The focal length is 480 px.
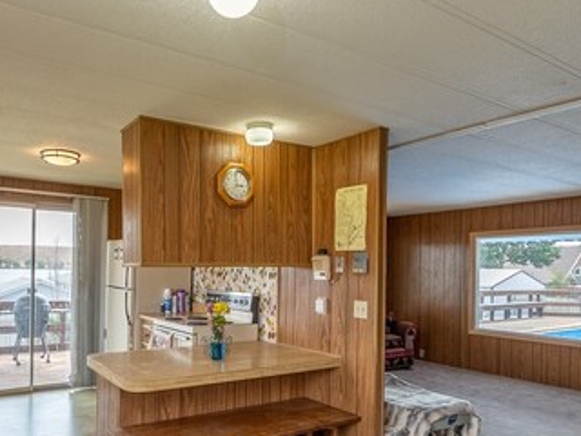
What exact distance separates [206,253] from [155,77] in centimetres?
125

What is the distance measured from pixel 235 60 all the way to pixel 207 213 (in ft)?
4.12

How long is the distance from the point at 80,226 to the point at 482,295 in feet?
18.7

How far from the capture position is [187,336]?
423 cm

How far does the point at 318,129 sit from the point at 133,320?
9.83ft

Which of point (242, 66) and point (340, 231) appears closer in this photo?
point (242, 66)

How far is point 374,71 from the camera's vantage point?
2.44 metres

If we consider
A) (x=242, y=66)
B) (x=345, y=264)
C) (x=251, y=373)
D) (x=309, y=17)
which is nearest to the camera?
(x=309, y=17)

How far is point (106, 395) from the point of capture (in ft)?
10.0

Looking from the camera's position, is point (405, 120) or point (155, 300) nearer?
point (405, 120)

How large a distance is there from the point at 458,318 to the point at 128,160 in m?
5.99

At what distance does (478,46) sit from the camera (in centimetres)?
221

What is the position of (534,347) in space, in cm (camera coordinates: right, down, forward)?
(309, 173, 668)

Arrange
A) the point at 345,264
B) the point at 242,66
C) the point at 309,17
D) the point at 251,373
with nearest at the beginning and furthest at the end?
the point at 309,17 < the point at 242,66 < the point at 251,373 < the point at 345,264

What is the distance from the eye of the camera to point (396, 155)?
13.9 feet

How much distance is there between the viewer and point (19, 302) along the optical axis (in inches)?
204

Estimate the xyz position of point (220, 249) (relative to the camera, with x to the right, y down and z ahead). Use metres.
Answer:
(-0.50, 0.23, 3.30)

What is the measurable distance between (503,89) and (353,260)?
4.56 ft

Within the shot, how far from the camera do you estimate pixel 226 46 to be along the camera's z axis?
6.86 feet

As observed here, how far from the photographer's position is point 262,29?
6.44ft

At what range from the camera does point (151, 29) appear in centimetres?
192

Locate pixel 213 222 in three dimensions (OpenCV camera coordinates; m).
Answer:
(-0.55, 0.04, 3.27)

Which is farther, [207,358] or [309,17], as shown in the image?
[207,358]
